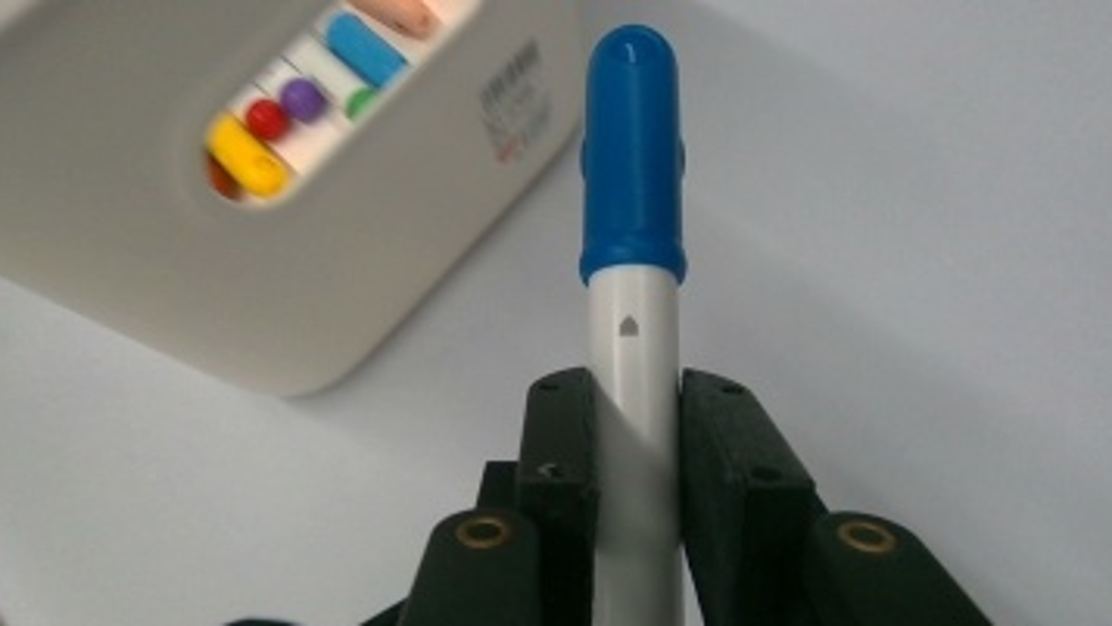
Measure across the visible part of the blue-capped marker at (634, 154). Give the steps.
Physical span ~ 1.6 cm
Opposite edges: (584, 154), (680, 154)
Span in pixels = 680 - 584 = 96 px
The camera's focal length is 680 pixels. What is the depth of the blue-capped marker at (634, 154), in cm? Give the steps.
Distance = focal length * physical span / span in pixels = 680 * 1.6 / 96 = 11.3 cm
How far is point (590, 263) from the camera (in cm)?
10.9
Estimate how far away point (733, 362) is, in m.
0.21
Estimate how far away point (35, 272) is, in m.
0.13
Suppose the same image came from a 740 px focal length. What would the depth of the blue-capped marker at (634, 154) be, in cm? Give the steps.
Distance = focal length * physical span / span in pixels = 740 * 1.6 / 96 = 12.3 cm
